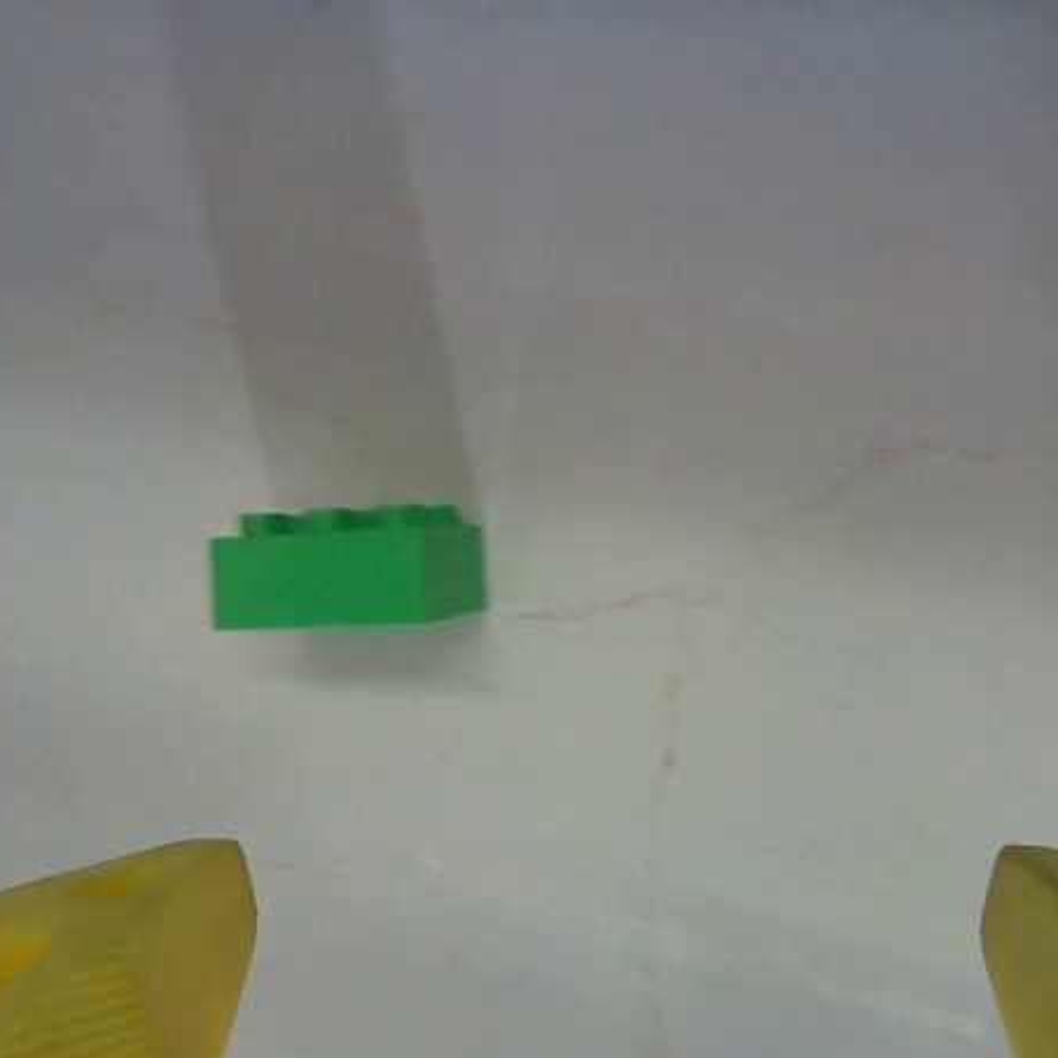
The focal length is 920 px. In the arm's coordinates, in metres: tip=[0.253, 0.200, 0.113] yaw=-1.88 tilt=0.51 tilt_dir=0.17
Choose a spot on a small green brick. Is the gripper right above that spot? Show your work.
Small green brick: at (386, 566)
Where the gripper would land: (737, 714)
Gap right in the picture ~ -0.063 m
Gap up in the picture ~ 0.031 m
Picture right, in the arm's axes = (cos(yaw), sin(yaw)) = (cos(-1.88), sin(-1.88)) = (-0.304, -0.953)
Picture up, in the arm's axes = (-sin(yaw), cos(yaw)) = (0.953, -0.304)
Move = gap right * picture right + gap up * picture up = -0.063 * (-0.304, -0.953) + 0.031 * (0.953, -0.304) = (0.049, 0.051) m
Target = tip + move = (0.253, 0.200) + (0.049, 0.051) = (0.302, 0.251) m
Distance to move = sqrt(0.049**2 + 0.051**2) = 0.071 m
Lined up (within 0.02 m)? 0.071 >= 0.02, so no
